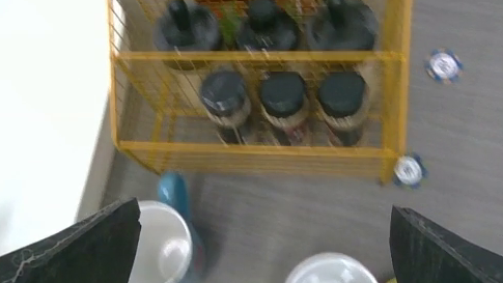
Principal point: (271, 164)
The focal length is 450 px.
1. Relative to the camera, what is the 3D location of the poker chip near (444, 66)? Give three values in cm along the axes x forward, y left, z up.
51.6, -20.0, 11.3
